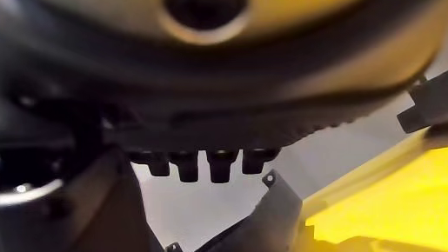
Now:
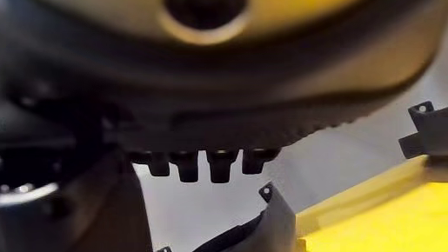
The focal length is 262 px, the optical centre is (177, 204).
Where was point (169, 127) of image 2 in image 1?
on the gripper
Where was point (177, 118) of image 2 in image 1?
on the gripper
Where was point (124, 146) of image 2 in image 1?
on the gripper
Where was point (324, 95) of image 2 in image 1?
on the gripper
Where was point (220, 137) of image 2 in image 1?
on the gripper
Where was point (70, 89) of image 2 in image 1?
on the gripper
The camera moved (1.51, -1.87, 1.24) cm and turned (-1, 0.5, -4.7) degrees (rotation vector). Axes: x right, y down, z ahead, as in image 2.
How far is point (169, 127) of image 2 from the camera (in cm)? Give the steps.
Match in image 1: it moves with the camera, so can't triangulate
Depth ≈ 6.1 cm
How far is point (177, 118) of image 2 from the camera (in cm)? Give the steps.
Match in image 1: it moves with the camera, so can't triangulate
Depth ≈ 5.8 cm
